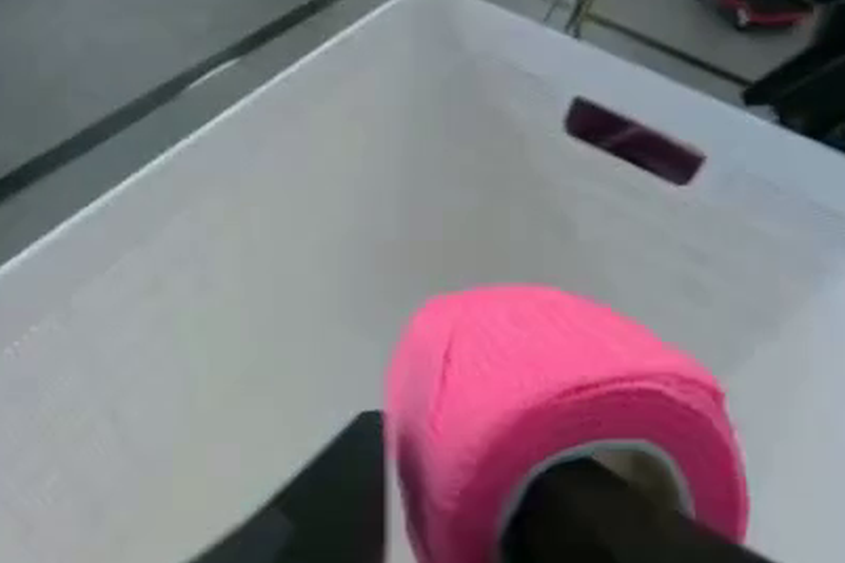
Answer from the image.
Is the gap between the fingertips and the pink roll at (x=565, y=433) smaller than 20 mm? Return a boolean.
false

